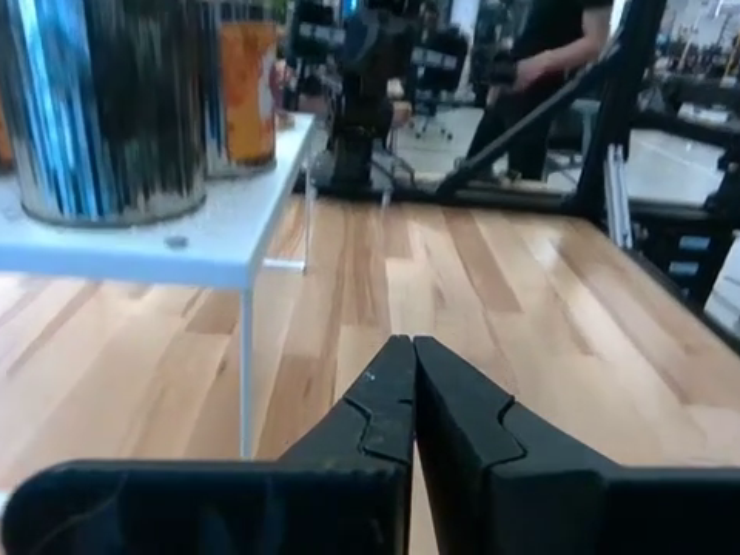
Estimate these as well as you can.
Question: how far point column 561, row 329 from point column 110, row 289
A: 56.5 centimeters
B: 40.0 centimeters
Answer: B

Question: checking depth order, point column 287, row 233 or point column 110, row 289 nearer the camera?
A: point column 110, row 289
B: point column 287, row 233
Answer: A

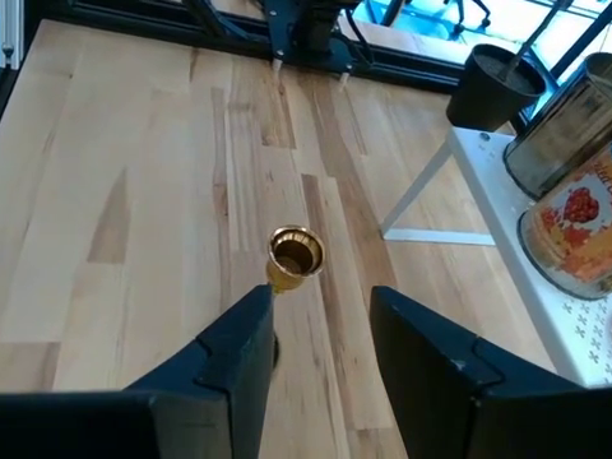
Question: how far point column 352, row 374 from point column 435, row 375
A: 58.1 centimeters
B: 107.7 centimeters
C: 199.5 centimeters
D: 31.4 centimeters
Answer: D

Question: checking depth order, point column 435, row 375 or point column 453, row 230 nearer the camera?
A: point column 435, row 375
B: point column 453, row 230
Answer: A

